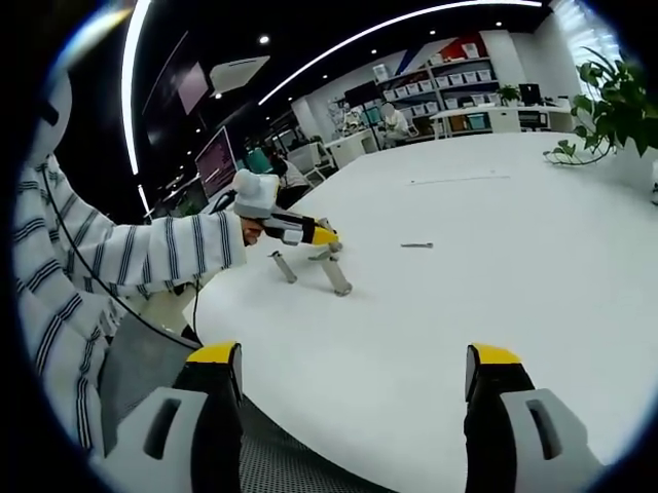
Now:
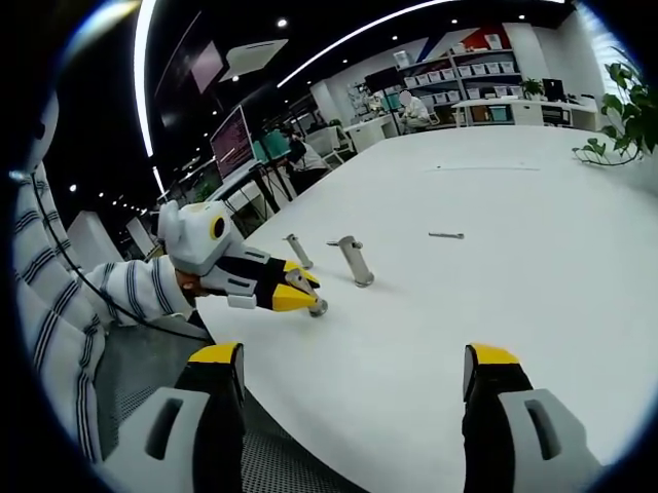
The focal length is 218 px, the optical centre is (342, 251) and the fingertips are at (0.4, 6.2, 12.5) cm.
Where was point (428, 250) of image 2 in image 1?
[403, 259]
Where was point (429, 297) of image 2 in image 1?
[402, 301]
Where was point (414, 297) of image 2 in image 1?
[388, 302]
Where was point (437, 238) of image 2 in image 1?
[410, 248]
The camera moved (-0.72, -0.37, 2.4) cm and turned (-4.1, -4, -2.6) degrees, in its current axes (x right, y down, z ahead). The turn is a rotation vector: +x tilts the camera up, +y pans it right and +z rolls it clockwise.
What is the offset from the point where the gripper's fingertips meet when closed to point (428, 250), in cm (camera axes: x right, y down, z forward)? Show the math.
Match in image 1: (403, 259)
Lens distortion: small
Without the rotation = (403, 259) rotated by (4.1, 4, 2.6) degrees = (420, 247)
Parallax in x = 420 − 428 = -8 px, too small to triangulate
Depth ≈ 27.4 cm
Right of the camera ≈ 11.3 cm
Down from the camera ≈ -0.2 cm
From the fingertips = (right, down, depth) − fingertips = (11.3, -0.2, 27.4) − (0.4, 6.2, 12.5) = (10.9, -6.4, 14.9) cm
Between the fingers? no
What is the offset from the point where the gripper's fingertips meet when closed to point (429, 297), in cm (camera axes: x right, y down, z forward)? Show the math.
Match in image 1: (402, 301)
Lens distortion: too large to triangulate
Depth ≈ 21.7 cm
Right of the camera ≈ 9.2 cm
Down from the camera ≈ 4.9 cm
From the fingertips = (right, down, depth) − fingertips = (9.2, 4.9, 21.7) − (0.4, 6.2, 12.5) = (8.8, -1.3, 9.2) cm
Between the fingers? no
